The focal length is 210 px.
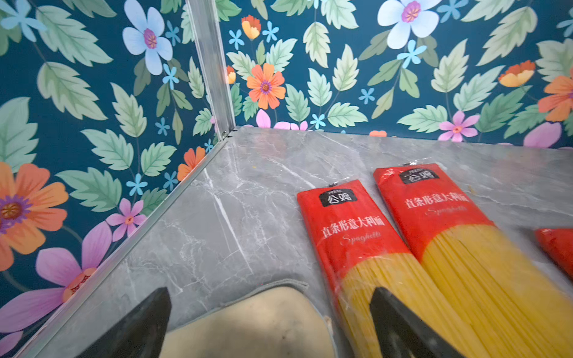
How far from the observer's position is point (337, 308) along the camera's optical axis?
6.52 inches

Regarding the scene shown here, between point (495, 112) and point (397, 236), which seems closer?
point (397, 236)

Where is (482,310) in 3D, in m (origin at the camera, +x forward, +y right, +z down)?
(0.160, 0.143, 0.090)

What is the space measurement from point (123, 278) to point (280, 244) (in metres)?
0.165

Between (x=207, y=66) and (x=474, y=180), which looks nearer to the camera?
(x=474, y=180)

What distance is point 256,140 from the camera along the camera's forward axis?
0.415 metres

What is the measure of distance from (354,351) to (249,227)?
149 mm

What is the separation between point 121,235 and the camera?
291 mm

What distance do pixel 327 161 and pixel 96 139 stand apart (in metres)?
0.330

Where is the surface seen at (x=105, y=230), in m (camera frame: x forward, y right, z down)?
(0.268, -0.252, 0.067)

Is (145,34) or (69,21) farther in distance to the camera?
(145,34)

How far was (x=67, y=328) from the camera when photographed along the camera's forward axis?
0.165m

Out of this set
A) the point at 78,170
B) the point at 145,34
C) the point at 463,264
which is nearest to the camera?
the point at 463,264

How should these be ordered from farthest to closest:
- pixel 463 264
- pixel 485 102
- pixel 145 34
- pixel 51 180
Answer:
pixel 485 102, pixel 145 34, pixel 51 180, pixel 463 264

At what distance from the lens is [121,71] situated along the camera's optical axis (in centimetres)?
27.0

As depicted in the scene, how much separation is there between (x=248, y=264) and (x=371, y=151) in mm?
276

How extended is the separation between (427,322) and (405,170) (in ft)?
0.570

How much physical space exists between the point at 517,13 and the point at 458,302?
39.0 centimetres

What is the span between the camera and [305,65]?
0.409m

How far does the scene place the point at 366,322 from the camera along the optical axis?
14.6 cm

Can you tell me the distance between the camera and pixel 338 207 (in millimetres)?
225

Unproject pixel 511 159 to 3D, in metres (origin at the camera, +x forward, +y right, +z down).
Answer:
(0.338, 0.341, -0.027)

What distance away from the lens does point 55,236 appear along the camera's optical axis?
0.705 ft
